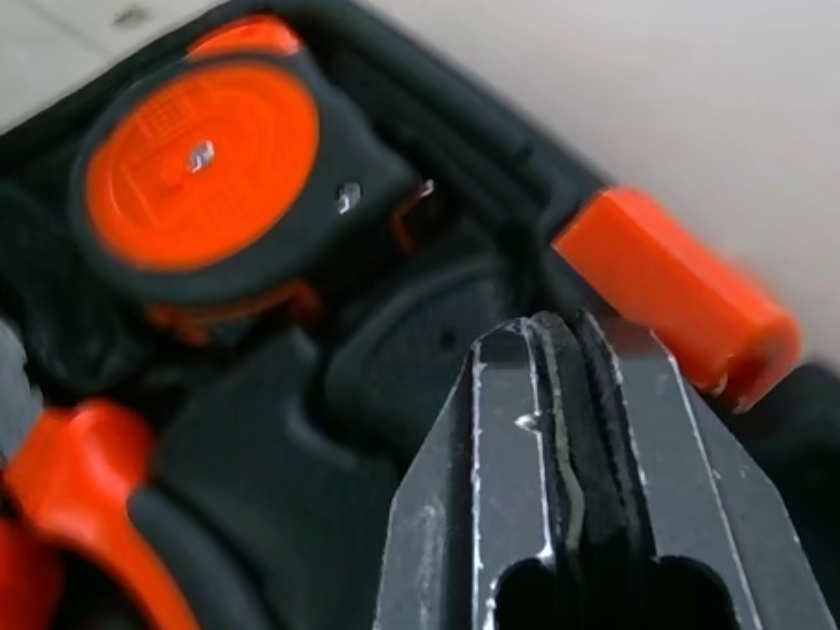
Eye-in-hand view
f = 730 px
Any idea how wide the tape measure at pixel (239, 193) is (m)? 0.05 metres
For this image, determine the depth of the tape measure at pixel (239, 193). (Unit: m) 0.13 metres
